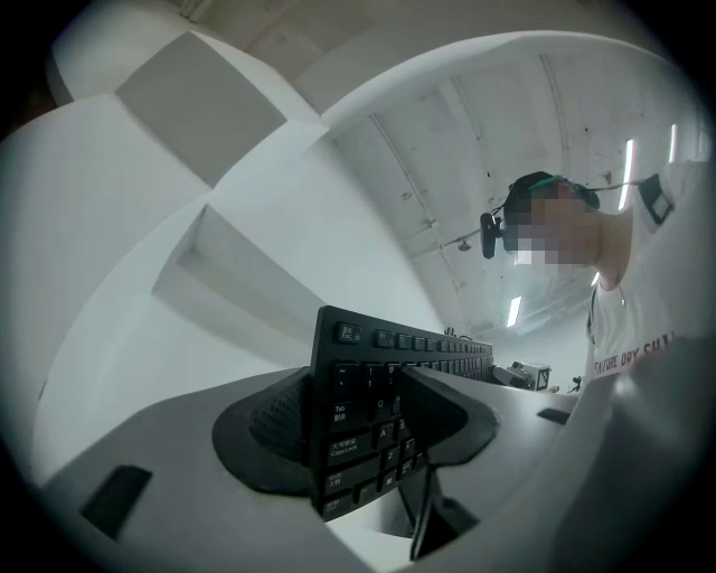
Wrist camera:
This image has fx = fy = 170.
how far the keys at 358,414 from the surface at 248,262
15.1 in
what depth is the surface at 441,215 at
76.6 in
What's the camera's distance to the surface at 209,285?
13.1 in
